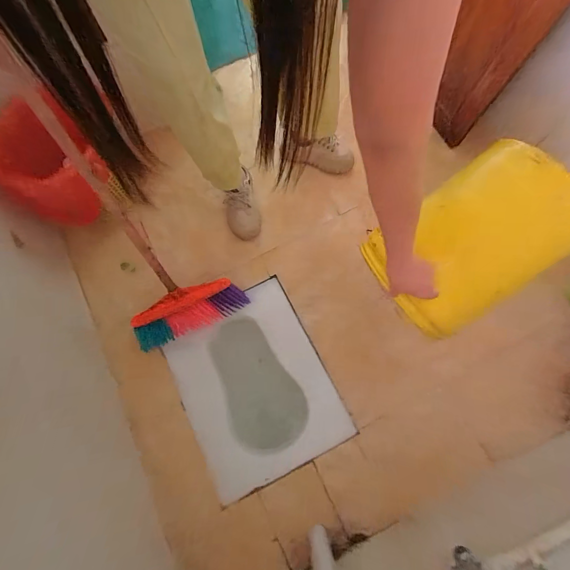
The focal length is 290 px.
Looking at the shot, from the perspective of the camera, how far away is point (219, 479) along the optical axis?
81.7 centimetres

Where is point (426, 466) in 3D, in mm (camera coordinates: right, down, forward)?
(385, 495, 802)

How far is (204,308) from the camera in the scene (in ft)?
2.796

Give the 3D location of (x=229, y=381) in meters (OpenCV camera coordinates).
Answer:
(-0.174, 0.302, 0.920)

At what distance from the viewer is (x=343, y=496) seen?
82.4 cm

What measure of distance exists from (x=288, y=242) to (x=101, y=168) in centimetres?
58.5

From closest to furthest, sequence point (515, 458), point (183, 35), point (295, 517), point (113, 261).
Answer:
point (183, 35) → point (515, 458) → point (295, 517) → point (113, 261)

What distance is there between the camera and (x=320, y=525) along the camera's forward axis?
79.4 centimetres

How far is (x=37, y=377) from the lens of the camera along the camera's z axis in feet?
1.816

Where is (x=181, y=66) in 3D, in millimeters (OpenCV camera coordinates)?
(-183, -387, 523)

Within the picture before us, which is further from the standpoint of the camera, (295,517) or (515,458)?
(295,517)

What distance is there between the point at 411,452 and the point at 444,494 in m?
0.111

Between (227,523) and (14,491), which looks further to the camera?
(227,523)

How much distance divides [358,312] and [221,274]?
49.6 centimetres

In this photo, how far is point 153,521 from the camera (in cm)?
77.9

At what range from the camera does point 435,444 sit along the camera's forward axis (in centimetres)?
80.4

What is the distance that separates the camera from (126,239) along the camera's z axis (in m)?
1.037

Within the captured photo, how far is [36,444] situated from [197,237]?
0.700 metres

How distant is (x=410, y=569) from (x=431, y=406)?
378mm

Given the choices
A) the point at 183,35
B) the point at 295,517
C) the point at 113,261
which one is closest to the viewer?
the point at 183,35

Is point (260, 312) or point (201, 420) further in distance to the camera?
point (260, 312)

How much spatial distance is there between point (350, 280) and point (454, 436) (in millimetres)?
515

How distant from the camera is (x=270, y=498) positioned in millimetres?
839
